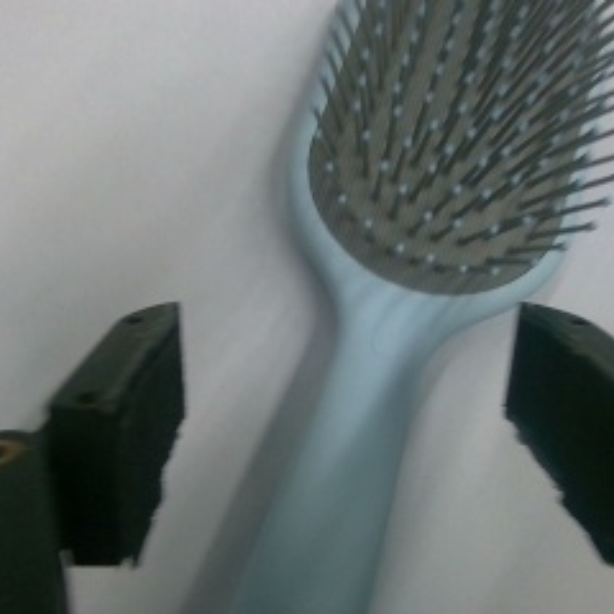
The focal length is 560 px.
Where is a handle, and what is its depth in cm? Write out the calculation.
Position in the image: (313, 566)
Edge pixels: (298, 458), (396, 486)
Apparent size = √((396 − 298)² + (486 − 458)²) = 102 px
Real size ≈ 1.7 cm
Distance from the camera = focal length × real size ÷ apparent size = 560 × 1.7 ÷ 102 = 9.3 cm
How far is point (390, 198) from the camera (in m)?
0.10
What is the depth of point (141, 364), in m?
0.08
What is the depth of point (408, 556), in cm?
12.7
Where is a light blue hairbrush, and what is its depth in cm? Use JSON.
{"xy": [474, 90], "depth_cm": 9.7}
